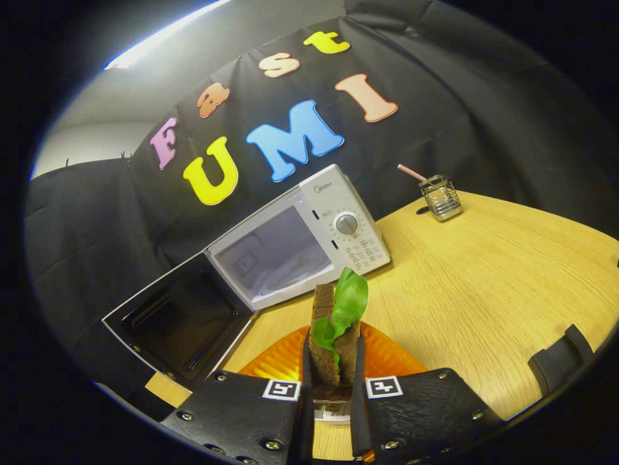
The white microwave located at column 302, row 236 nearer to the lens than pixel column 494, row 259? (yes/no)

no

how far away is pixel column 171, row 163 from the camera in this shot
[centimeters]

97

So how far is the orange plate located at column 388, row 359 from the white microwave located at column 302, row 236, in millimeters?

416

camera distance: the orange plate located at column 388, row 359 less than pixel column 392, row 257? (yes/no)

yes

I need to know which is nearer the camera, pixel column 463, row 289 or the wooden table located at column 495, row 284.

wooden table located at column 495, row 284

